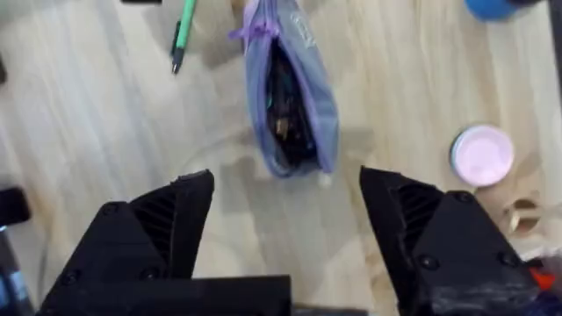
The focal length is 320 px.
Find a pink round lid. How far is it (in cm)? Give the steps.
Location: (483, 154)
Opposite edges: (450, 155), (513, 155)
Apparent span = 513 − 450 = 63 px
Physical span ≈ 8.3 cm
Distance from the camera = focal length × physical span ÷ apparent span = 320 × 8.3 ÷ 63 = 42.2 cm
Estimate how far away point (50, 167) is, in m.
0.410
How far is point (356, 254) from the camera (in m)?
0.447
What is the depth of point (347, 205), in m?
0.438
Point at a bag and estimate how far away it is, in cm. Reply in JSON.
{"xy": [290, 88], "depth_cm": 37.9}
